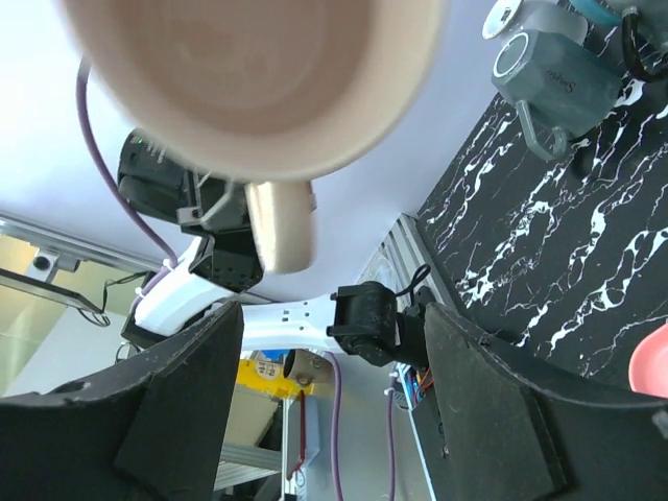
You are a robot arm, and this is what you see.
In this photo, does the spot at pixel (469, 429) lie less than 4 centimeters from the point the shot was taken from?
no

Which of the spot at pixel (542, 91) and the spot at pixel (318, 461) is at the greater distance from the camera?
spot at pixel (318, 461)

Quick one: depth of the spot at pixel (245, 380)? (Unit: centimetres) A rough figure will do.
82

Depth of the spot at pixel (390, 264) minus depth of the spot at pixel (628, 316)? (Unit: centimetres) A rough figure will do.
42

From where this photo was taken, how far away is the spot at pixel (31, 154)? (Unit: centimetres) A rough figure will do.
65

